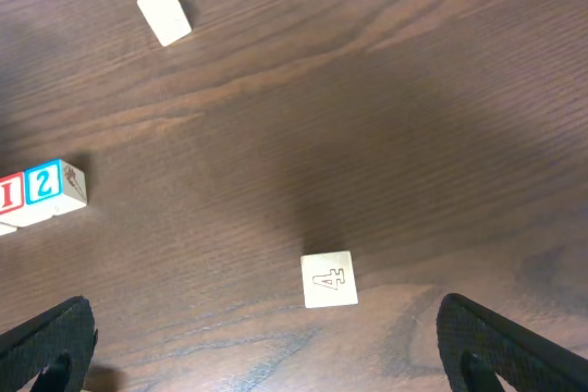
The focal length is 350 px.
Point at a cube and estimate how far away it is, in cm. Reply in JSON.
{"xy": [53, 180], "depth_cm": 25.6}
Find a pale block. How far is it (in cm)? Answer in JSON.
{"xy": [162, 22], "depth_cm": 29.5}
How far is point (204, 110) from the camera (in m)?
0.29
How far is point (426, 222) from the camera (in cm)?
23.4
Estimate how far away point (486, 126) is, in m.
0.25
